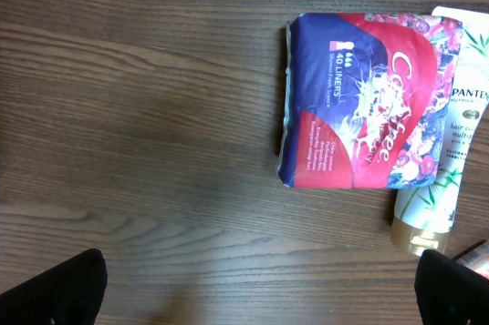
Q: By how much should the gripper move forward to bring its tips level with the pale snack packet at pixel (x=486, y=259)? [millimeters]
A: ~156 mm
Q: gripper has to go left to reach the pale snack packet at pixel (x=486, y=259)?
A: No
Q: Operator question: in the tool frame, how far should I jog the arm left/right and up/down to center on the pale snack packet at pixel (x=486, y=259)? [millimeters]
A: 238 mm to the right and 151 mm down
